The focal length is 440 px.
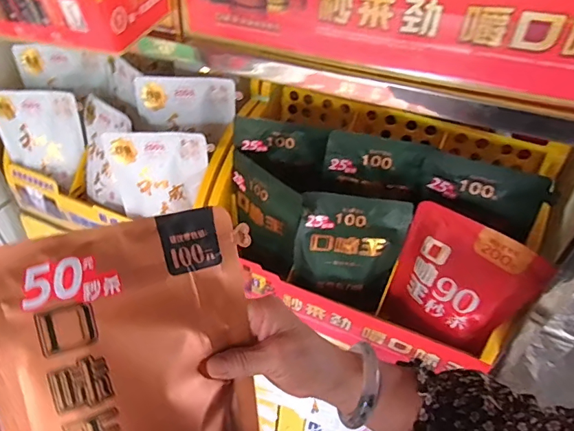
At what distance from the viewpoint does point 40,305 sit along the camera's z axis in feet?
0.789

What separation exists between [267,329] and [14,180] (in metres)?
0.785

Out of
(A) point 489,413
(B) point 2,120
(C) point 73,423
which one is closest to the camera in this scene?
(C) point 73,423

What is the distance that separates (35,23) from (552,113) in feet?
1.703

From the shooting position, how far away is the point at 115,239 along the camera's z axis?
27.3cm

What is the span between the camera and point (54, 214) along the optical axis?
875 mm

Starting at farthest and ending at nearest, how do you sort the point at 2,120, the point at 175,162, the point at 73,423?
1. the point at 2,120
2. the point at 175,162
3. the point at 73,423

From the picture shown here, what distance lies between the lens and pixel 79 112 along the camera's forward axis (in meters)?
0.805

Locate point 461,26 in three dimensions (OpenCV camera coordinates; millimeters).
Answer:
(152, -166, 421)

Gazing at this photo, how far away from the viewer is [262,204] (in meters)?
0.682

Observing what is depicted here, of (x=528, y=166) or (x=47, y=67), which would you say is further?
(x=47, y=67)

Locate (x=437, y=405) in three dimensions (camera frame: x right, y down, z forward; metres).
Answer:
(0.112, 0.143, 0.339)

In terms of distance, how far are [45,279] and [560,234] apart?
25.08 inches

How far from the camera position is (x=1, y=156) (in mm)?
847

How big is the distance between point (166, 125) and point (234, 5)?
31.3 cm

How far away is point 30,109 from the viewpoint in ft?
2.579

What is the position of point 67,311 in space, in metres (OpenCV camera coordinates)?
(-0.132, 0.057, 0.247)

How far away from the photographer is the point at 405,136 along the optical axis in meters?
0.785

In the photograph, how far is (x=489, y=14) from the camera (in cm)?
40.7

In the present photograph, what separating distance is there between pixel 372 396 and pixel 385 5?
13.54 inches

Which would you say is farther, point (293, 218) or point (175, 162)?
point (175, 162)

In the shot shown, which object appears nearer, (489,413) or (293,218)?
(489,413)

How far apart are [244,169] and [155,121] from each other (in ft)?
0.623
